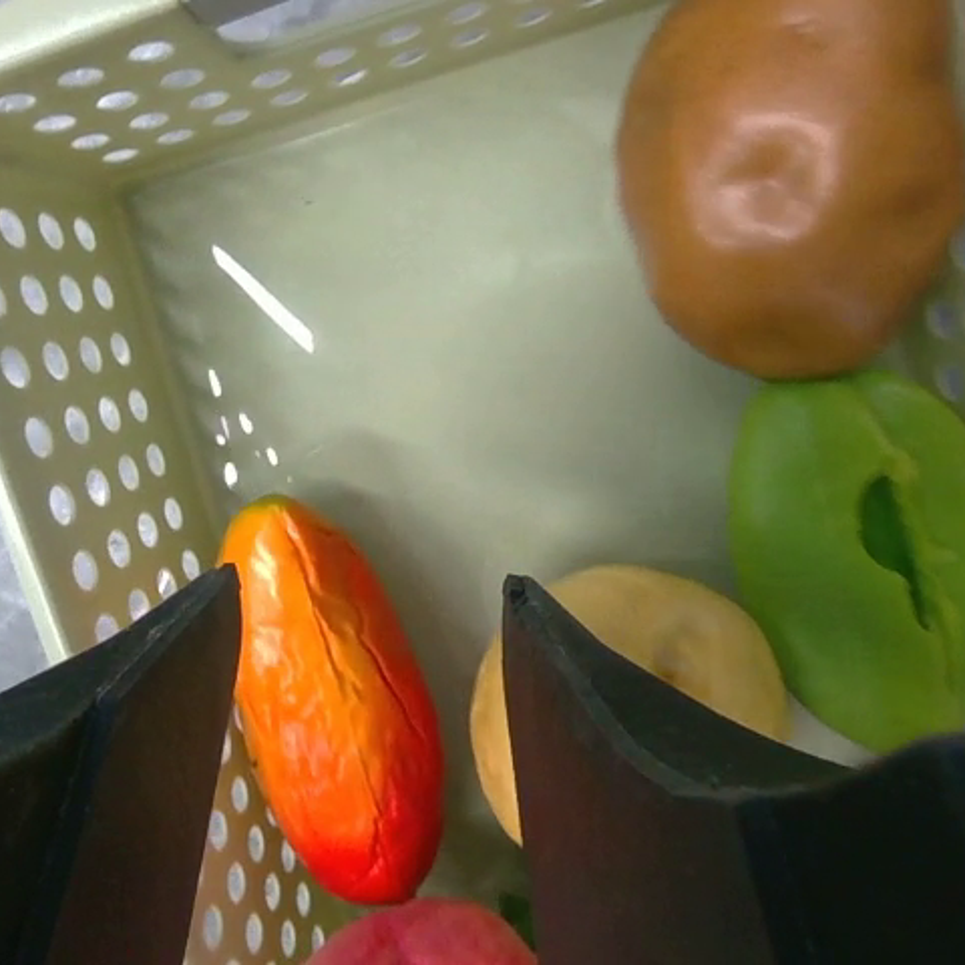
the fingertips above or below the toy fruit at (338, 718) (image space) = Above
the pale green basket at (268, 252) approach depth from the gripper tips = 116 mm
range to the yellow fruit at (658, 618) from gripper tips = 75 mm
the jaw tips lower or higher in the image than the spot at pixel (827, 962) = Higher
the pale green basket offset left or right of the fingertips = Left by 30 mm
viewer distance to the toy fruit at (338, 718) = 203 mm
